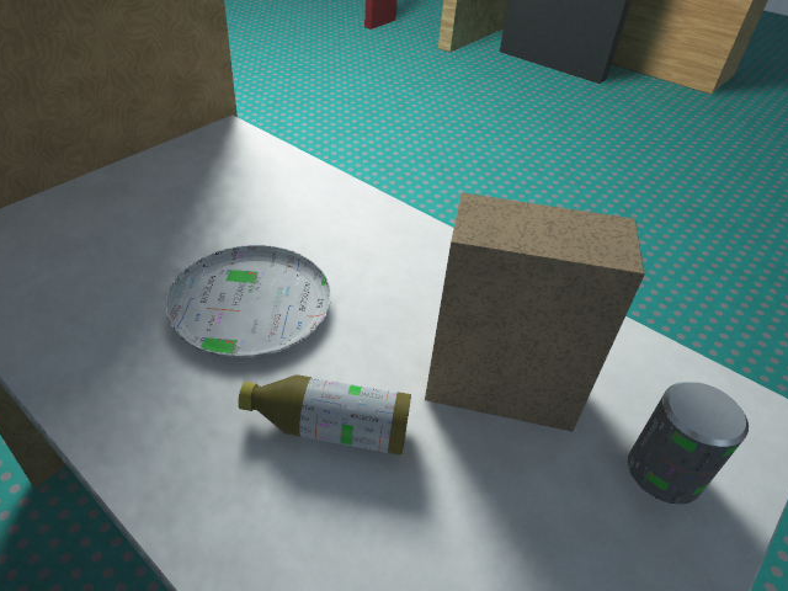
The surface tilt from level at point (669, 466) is 90°.
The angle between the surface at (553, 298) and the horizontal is 90°.
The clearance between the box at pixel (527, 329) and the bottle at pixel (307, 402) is 32 millimeters.
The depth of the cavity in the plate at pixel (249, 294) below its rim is 14 millimeters.
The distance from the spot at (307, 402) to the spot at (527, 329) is 232 millimeters.
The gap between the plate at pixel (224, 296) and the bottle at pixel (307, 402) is 59 millimeters.
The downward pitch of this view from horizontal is 42°.
